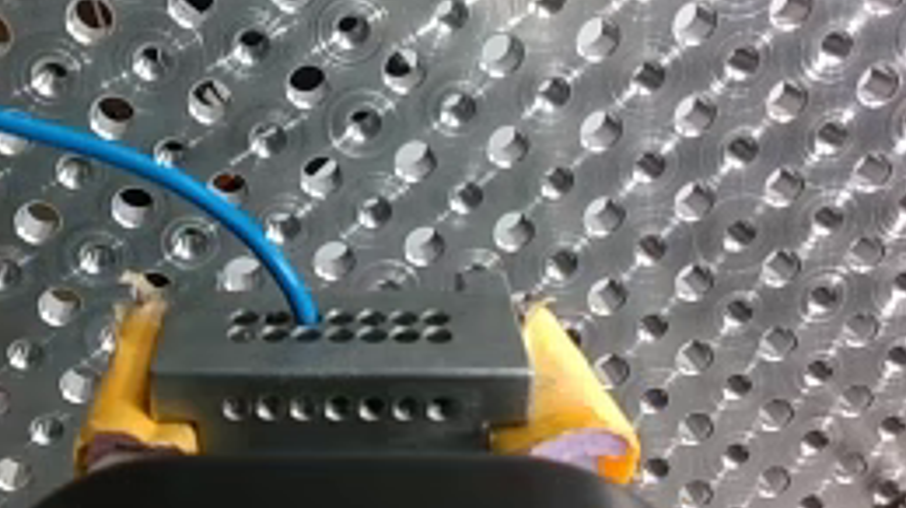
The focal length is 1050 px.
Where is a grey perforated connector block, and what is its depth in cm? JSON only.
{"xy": [397, 376], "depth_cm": 11.6}
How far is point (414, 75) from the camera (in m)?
0.215
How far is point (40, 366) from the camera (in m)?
0.233
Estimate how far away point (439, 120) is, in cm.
21.9
